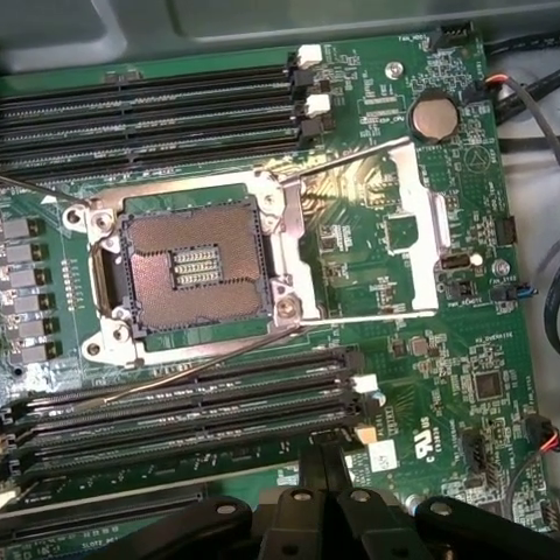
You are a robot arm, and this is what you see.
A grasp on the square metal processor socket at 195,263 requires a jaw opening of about 5.8 centimeters.
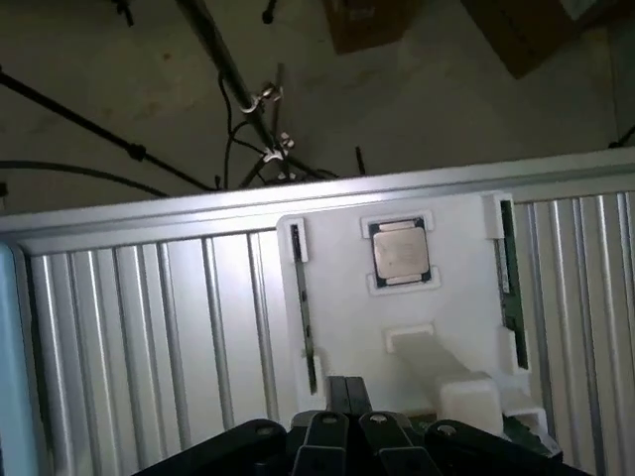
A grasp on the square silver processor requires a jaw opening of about 4.2 centimeters.
